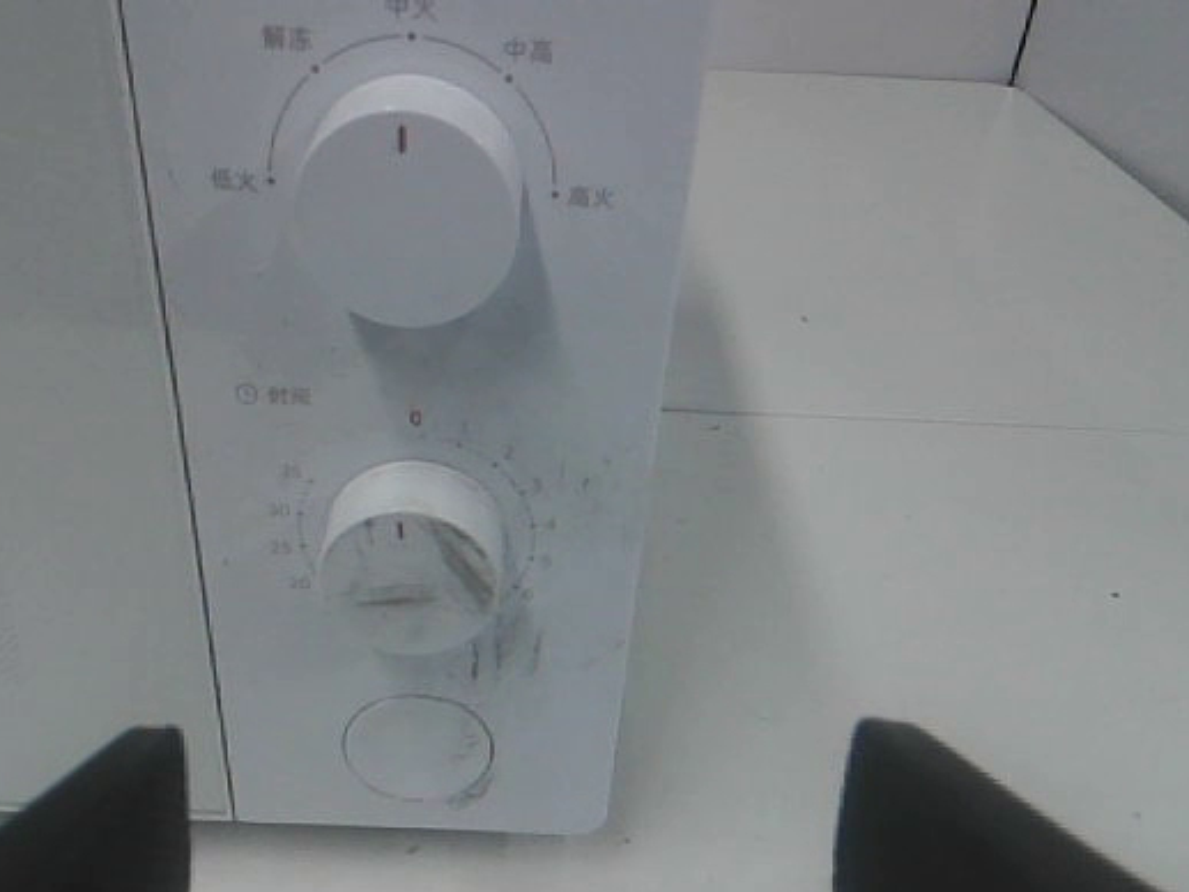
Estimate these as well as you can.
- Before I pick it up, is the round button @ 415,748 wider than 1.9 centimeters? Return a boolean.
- true
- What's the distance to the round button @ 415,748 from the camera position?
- 27.3 centimeters
